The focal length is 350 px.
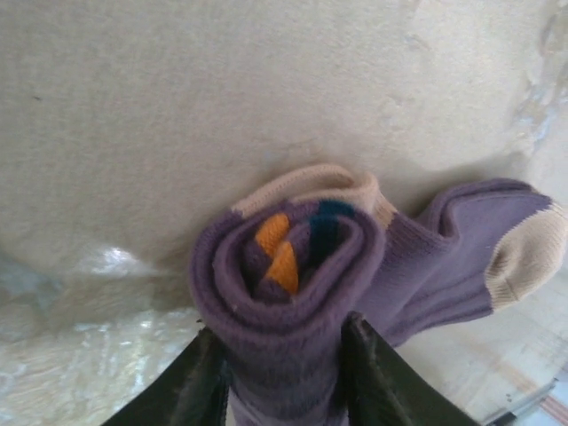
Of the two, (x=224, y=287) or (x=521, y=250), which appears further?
(x=521, y=250)

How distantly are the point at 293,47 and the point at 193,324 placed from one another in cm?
8.4

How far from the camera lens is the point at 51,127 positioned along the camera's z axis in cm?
6.6

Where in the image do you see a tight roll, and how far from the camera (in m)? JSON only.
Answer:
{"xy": [284, 266], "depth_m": 0.083}

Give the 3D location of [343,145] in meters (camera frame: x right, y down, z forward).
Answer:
(0.020, -0.020, 0.107)

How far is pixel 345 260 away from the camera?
0.085m

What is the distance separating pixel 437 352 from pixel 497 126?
0.521 feet

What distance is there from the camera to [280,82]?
8.7 cm

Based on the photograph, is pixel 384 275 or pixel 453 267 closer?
pixel 384 275

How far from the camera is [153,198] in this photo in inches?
3.25

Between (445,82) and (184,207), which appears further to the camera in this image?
(445,82)

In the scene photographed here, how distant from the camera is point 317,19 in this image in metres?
0.085

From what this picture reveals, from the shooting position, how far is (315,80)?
0.301ft

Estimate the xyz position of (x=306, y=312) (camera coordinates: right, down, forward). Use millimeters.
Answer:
(6, 22, 73)

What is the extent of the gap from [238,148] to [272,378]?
5.5 centimetres

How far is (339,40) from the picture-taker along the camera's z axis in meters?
0.090

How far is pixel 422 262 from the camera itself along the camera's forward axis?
0.113m

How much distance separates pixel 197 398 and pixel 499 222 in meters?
0.144
